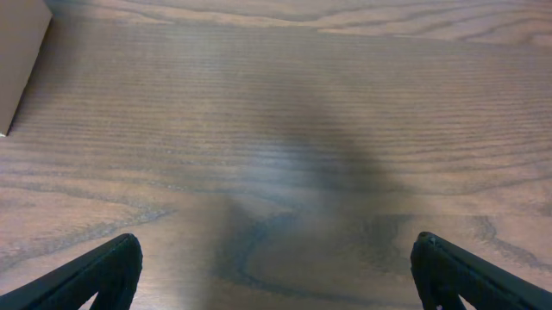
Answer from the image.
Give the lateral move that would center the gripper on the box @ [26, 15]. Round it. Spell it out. Left: twenty centimetres
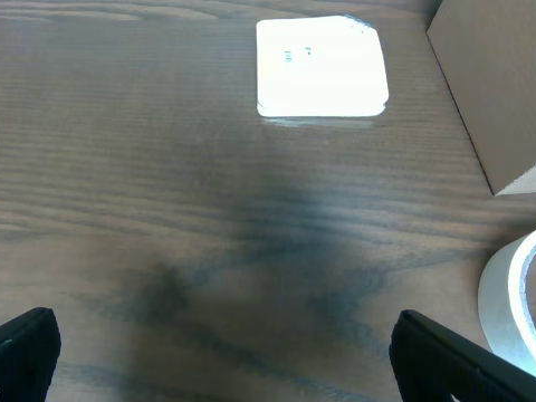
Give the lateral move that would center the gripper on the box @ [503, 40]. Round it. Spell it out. Right: fifteen centimetres
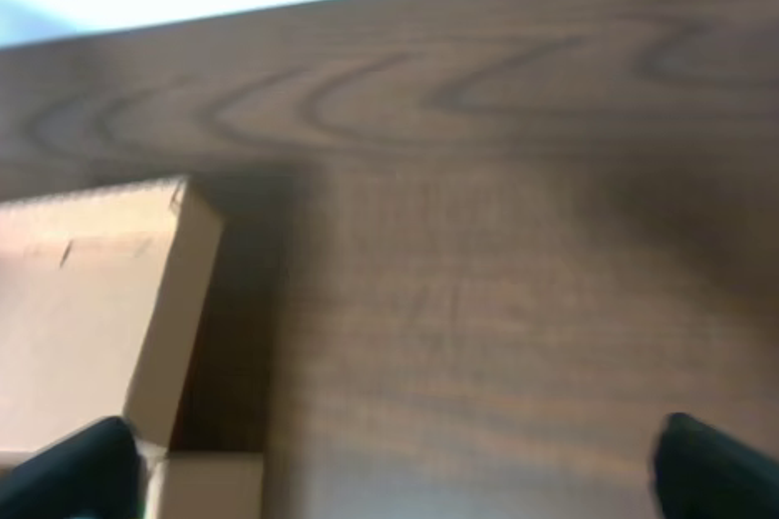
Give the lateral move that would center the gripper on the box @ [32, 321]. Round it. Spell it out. Left: twenty-one centimetres
